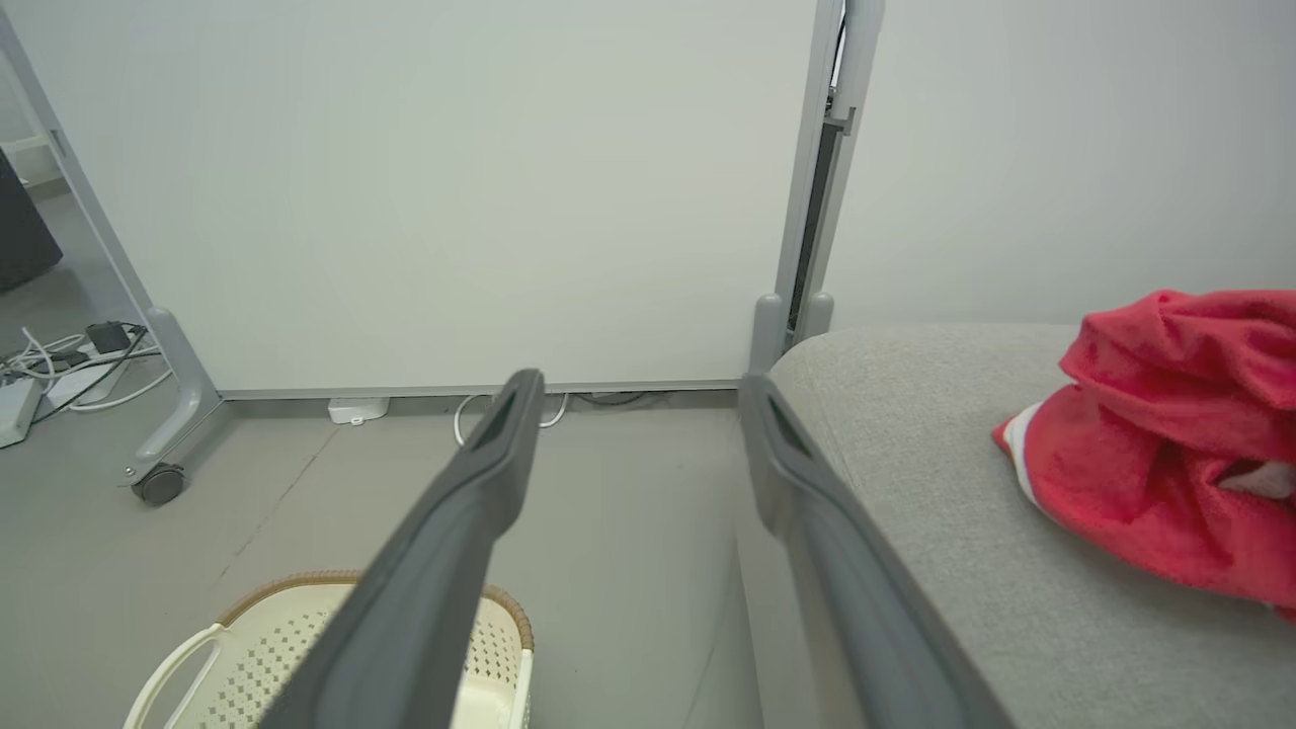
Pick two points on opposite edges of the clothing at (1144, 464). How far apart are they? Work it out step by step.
True size ≈ 12.2 cm
Edge pixels: (1144, 298), (1144, 569)
Size in pixels = 569 - 298 = 271 px
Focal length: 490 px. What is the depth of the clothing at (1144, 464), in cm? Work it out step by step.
Depth = focal length × true size / size in pixels = 490 × 12.2 / 271 = 22.1 cm
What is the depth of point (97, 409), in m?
0.913
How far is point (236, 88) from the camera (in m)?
0.578
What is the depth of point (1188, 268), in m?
0.724
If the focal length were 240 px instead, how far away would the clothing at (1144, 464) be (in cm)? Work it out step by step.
Depth = focal length × true size / size in pixels = 240 × 12.2 / 271 = 10.8 cm
